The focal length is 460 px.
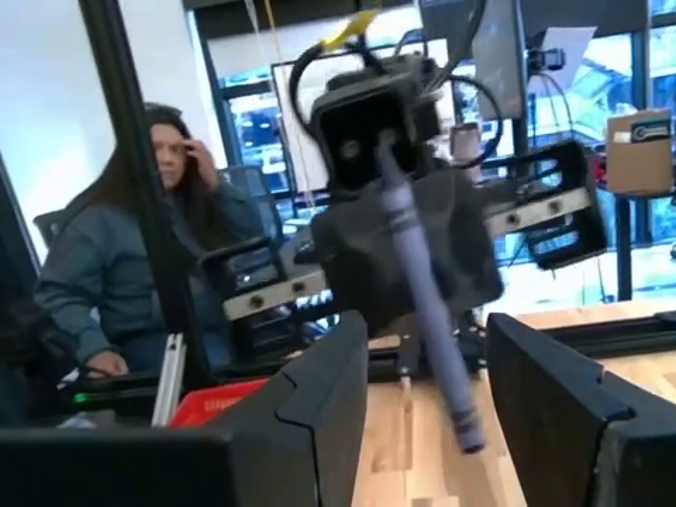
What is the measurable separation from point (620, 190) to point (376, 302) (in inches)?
88.54

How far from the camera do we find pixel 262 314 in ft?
0.71

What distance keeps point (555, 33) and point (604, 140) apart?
47.31 inches

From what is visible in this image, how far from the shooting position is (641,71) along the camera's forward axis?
3.07m

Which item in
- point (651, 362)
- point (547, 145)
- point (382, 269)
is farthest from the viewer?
point (651, 362)

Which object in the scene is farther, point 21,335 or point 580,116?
point 580,116

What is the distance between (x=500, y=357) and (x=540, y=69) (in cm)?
123.1

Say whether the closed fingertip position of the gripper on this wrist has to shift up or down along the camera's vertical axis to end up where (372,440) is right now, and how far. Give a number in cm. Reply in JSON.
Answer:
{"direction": "down", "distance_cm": 19.8}

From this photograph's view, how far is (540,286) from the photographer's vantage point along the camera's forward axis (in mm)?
3027

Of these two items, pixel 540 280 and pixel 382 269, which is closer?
pixel 382 269

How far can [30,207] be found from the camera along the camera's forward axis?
8.455ft

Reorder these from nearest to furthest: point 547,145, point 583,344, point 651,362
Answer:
1. point 547,145
2. point 651,362
3. point 583,344

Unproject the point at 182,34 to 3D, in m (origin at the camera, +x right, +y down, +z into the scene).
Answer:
(-1.032, -1.469, 3.174)

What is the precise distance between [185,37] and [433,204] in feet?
11.45

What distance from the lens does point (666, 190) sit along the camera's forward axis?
188.1 cm

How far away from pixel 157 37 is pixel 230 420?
360.6 centimetres

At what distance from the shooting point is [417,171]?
0.714 feet

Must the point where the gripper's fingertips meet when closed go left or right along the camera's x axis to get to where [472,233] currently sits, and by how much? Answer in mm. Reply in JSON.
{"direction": "right", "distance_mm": 32}

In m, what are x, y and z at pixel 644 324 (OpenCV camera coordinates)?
(0.447, 0.104, 0.616)

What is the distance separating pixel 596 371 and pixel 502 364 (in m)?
0.02

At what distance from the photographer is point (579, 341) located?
2.017ft

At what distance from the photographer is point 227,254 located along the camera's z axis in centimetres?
21.0

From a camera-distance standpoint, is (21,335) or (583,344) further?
(21,335)

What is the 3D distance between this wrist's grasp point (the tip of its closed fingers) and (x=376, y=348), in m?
0.63

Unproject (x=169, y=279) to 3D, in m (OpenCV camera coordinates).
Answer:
(-0.230, 0.036, 0.661)

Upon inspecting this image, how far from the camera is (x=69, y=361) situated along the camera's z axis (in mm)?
797

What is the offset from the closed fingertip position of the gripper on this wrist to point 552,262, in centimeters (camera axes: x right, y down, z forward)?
(7.9, -1.4, 9.9)
